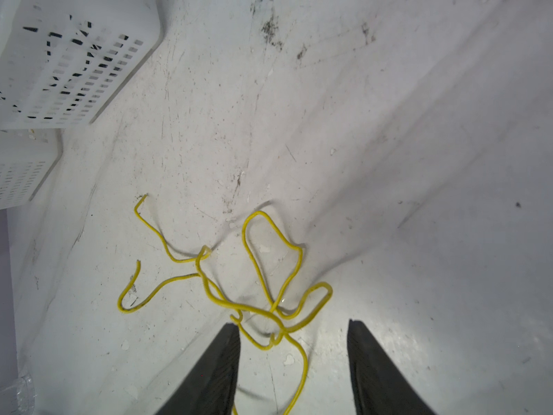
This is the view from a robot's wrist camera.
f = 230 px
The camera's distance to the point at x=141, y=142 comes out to 0.27 meters.
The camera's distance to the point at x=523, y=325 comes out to 0.10 meters.
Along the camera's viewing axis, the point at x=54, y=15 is 0.18 meters out.
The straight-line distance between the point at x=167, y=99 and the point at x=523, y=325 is 0.30 meters.
